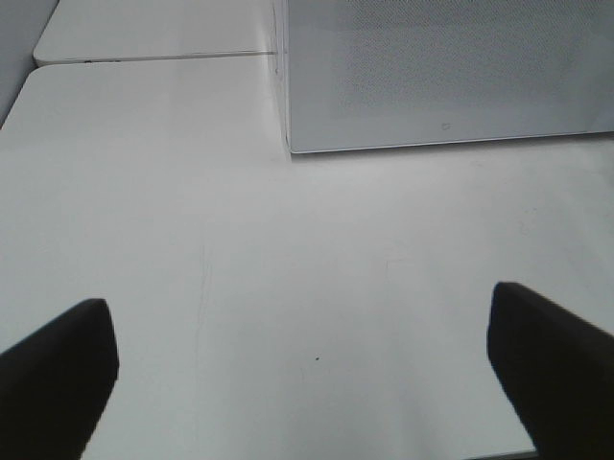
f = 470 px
Input: Give the two-axis move, ignoring depth, that centers the gripper on the microwave near (374, 74).
a. 7.3 cm left; 3.1 cm down
b. 7.3 cm right; 3.1 cm up
c. 7.3 cm left; 3.1 cm up
d. 7.3 cm right; 3.1 cm down
Output: b
Input: Forward distance along the gripper's pointing direction, fingertips to the microwave near (374, 74)?
a. 37.6 cm
b. 25.7 cm
Output: a
